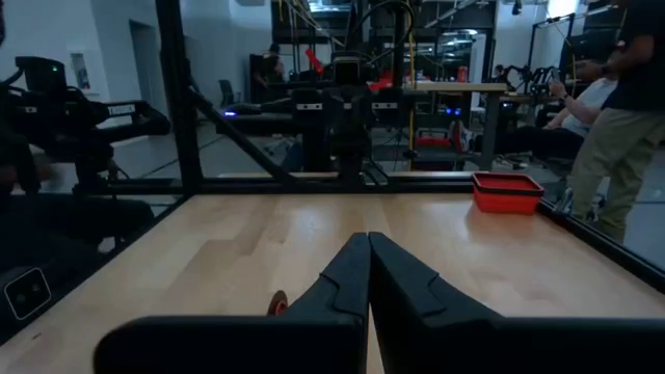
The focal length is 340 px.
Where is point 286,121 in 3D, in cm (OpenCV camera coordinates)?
(-16.4, -22.5, 112.3)

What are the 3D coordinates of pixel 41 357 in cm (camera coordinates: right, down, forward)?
(-26.6, 15.3, 30.2)

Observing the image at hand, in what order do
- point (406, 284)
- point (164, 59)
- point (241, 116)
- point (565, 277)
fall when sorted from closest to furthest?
point (406, 284)
point (565, 277)
point (164, 59)
point (241, 116)

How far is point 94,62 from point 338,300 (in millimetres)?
5097

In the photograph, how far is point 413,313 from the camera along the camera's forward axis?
0.194 feet

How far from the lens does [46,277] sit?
382 millimetres

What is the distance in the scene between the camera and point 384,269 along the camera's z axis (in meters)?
0.076

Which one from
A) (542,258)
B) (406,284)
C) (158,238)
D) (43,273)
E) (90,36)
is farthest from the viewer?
(90,36)

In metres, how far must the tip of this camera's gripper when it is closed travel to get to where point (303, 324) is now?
0.076

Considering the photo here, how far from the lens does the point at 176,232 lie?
55.0cm

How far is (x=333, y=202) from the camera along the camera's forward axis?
68.1cm

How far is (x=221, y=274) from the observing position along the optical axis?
0.431 meters

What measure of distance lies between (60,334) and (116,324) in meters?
0.049

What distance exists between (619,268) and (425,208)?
0.299 m

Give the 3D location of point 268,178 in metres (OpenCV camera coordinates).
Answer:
(-0.151, -0.023, 0.762)

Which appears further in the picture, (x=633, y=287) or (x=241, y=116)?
(x=241, y=116)

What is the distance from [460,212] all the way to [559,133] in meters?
2.650

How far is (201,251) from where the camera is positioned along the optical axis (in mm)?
487

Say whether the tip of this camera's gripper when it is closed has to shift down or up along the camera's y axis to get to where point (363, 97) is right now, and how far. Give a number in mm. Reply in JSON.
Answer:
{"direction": "up", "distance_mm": 166}

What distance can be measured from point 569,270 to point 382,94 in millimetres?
386

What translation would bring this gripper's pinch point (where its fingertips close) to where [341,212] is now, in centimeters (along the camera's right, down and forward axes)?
(0.1, 2.6, 52.4)

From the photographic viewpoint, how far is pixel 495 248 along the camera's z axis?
49.8 cm

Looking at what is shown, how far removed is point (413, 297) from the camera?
0.204 ft

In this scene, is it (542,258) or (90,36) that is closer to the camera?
(542,258)

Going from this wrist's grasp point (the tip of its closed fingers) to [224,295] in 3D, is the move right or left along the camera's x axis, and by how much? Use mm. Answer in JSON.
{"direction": "left", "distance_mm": 139}

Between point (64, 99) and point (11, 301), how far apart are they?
21.06 inches

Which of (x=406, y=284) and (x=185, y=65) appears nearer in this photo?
(x=406, y=284)
